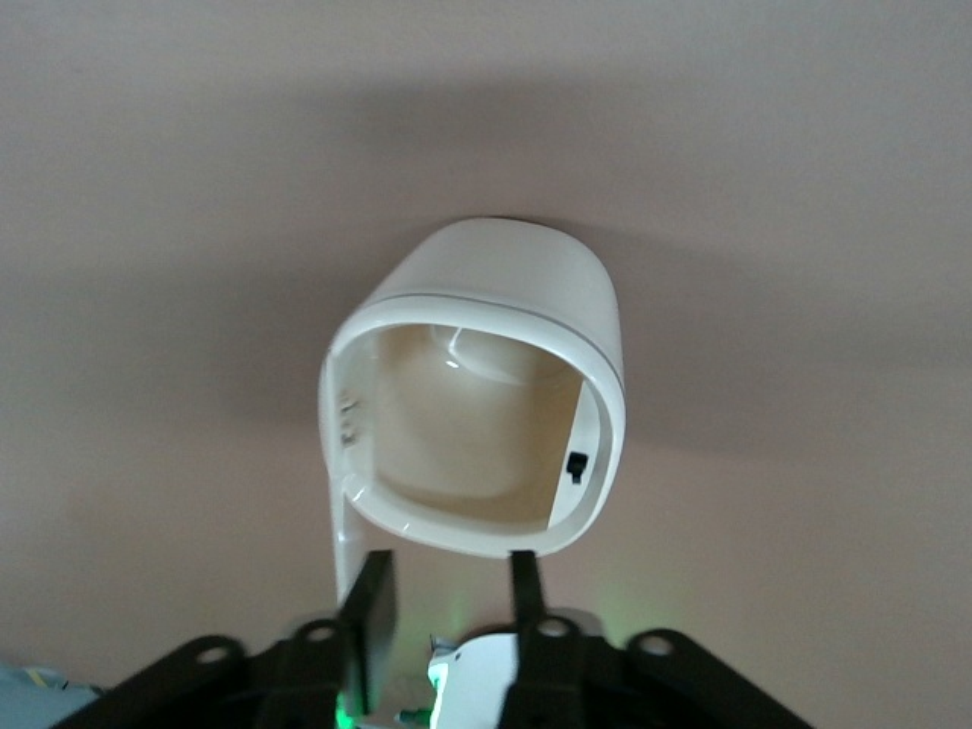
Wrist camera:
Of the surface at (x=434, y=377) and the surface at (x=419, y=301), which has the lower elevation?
The surface at (x=434, y=377).
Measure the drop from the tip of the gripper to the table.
8.9 in.
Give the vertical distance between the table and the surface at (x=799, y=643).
0.0 in.
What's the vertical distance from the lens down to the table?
12.8 in.
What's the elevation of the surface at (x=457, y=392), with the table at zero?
0.8 in.
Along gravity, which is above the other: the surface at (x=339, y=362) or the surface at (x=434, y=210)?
The surface at (x=339, y=362).
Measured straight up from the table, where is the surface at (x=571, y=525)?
5.3 in.
